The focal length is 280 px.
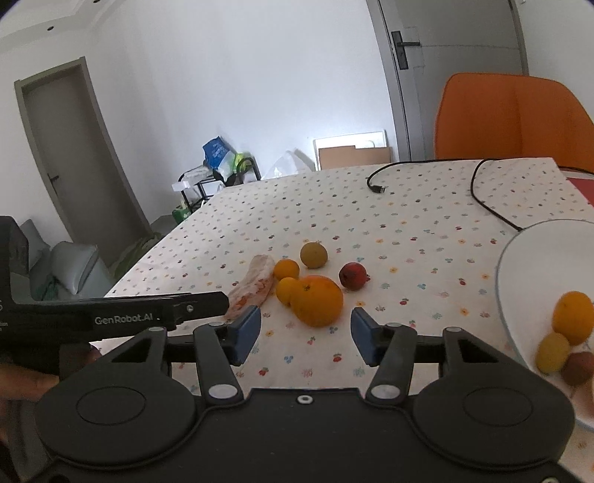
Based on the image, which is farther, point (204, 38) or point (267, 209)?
point (204, 38)

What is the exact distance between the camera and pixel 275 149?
70.00 inches

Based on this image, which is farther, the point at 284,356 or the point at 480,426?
the point at 284,356

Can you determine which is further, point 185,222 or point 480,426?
point 185,222

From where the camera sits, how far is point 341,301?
20.9cm

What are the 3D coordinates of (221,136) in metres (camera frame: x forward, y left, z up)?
(1.837, 0.610, 0.792)

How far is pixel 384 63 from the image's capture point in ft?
4.005

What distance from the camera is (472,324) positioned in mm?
172

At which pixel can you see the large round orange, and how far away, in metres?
[317, 301], 0.201 metres

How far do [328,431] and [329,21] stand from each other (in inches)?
67.40

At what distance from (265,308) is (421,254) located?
0.155 meters

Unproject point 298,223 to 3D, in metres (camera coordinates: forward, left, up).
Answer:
(0.360, 0.010, 0.029)

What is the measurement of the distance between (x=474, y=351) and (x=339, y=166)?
1.631 metres

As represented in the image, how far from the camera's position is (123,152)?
2198mm

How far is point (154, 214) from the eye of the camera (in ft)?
8.039

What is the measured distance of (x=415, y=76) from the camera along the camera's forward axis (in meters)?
1.208

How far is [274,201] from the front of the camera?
45.1cm

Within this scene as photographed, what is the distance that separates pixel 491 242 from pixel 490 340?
11.7 centimetres
